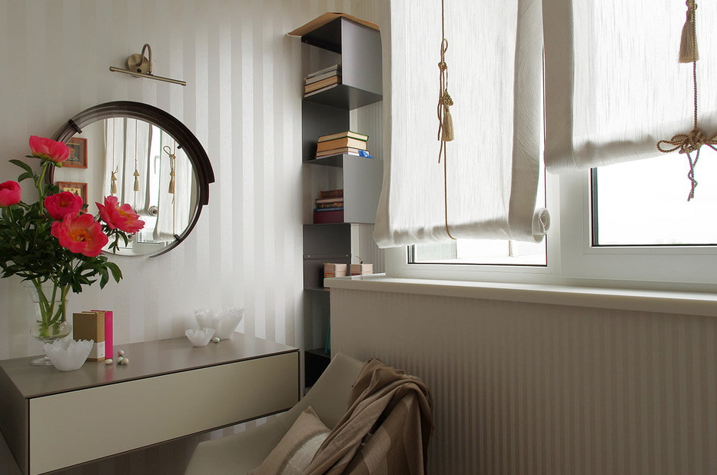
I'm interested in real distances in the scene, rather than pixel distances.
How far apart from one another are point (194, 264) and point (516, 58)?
5.49 feet

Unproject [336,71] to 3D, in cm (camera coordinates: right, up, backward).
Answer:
(-12, 88, -254)

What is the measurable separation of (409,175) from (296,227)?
1.03 metres

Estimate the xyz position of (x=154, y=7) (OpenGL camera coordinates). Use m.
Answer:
(-0.94, 1.06, -2.21)

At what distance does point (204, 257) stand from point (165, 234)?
228mm

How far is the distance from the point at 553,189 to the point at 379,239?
0.70 metres

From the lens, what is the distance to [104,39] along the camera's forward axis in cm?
207

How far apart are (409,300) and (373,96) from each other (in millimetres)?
1472

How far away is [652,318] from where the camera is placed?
1083 millimetres

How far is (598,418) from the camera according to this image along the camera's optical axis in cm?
116

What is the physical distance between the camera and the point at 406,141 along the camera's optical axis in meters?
1.87

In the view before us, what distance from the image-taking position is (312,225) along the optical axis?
109 inches

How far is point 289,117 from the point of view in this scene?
268 cm

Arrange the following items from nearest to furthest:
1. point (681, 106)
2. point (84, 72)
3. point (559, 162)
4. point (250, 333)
1. point (681, 106)
2. point (559, 162)
3. point (84, 72)
4. point (250, 333)

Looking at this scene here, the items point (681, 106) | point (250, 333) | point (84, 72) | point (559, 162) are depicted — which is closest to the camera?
point (681, 106)

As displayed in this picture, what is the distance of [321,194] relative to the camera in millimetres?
2784

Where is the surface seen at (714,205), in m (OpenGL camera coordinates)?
(0.88, 0.08, -1.18)

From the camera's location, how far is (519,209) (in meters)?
1.43

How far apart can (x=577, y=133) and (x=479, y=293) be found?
1.74 ft

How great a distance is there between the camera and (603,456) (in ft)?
3.80

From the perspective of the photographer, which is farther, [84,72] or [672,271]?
[84,72]

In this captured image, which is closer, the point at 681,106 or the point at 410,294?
the point at 681,106

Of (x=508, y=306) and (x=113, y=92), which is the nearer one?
(x=508, y=306)
